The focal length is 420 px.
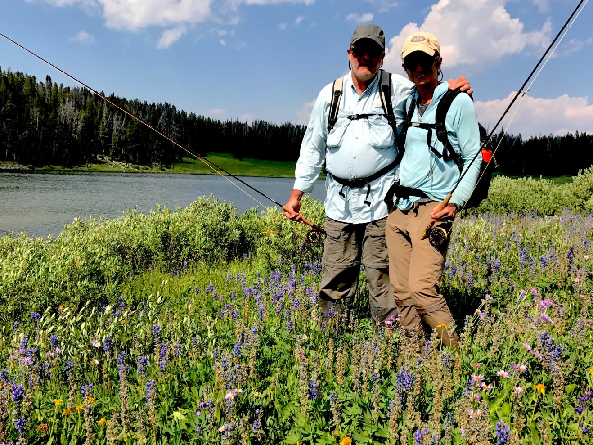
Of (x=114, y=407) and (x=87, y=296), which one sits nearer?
(x=114, y=407)

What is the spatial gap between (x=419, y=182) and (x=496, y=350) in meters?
1.60

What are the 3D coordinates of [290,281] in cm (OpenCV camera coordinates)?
(-9, 88, 617)

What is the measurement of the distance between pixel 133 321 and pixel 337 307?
2388mm

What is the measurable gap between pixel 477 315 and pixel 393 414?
9.22 feet

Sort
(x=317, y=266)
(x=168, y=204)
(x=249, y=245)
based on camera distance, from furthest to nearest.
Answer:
1. (x=168, y=204)
2. (x=249, y=245)
3. (x=317, y=266)

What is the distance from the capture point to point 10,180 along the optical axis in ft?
185

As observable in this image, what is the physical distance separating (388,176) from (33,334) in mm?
4834

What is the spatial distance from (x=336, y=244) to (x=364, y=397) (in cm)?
202

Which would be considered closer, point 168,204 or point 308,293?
point 308,293

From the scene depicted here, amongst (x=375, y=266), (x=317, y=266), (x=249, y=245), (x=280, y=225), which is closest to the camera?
(x=375, y=266)

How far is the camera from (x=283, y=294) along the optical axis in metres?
5.76

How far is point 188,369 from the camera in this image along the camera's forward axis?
12.1ft

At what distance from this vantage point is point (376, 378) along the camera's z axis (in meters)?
2.97

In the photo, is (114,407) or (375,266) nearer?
(114,407)

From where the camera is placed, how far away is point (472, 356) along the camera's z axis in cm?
350

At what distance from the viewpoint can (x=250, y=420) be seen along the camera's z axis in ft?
9.45

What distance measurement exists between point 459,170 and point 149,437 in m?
3.27

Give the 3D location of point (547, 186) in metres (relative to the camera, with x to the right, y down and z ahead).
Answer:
(11.98, -1.69, 19.78)

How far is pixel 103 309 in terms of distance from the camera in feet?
21.7

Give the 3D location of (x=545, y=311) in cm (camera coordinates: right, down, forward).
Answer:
(243, 87, 399)

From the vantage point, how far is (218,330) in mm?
4684

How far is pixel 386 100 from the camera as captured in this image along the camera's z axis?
4225 millimetres
